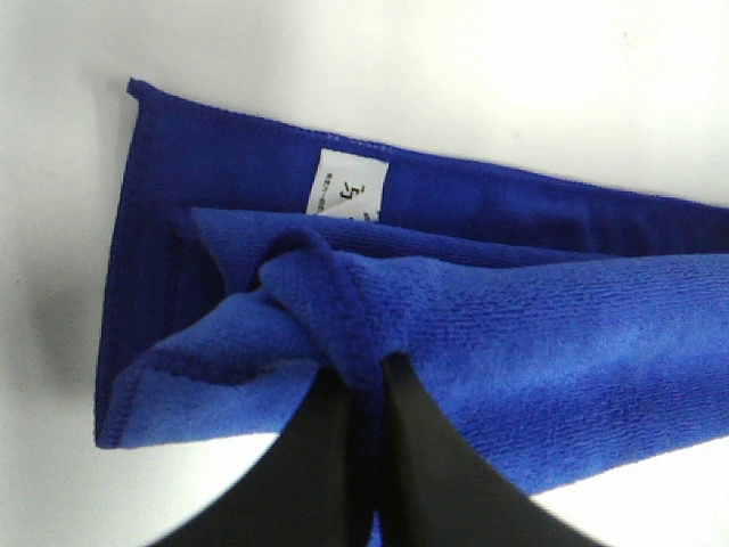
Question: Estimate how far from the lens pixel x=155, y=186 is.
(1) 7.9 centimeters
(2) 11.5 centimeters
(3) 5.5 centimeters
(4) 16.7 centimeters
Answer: 4

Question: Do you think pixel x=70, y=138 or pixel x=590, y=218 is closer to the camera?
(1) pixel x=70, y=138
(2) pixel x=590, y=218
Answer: 1

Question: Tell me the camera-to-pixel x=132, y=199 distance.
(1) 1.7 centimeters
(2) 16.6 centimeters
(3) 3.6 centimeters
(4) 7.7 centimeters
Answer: 2

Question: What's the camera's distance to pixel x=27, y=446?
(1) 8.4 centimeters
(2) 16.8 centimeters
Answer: 2

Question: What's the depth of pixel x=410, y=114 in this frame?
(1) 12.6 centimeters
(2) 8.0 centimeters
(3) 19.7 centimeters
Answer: 3

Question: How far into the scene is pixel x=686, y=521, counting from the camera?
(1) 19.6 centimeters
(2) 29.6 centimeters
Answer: 2

